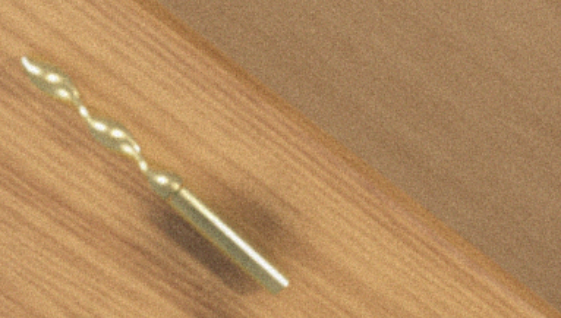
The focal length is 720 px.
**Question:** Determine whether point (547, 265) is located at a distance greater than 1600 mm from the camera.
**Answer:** no

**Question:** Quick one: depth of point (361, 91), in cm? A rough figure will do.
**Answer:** 104 cm

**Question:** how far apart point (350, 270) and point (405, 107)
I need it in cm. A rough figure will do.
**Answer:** 84 cm

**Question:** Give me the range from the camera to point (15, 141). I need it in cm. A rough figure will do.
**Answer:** 21 cm

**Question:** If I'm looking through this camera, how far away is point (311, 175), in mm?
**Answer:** 213 mm

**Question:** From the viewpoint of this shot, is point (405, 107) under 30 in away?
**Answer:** no

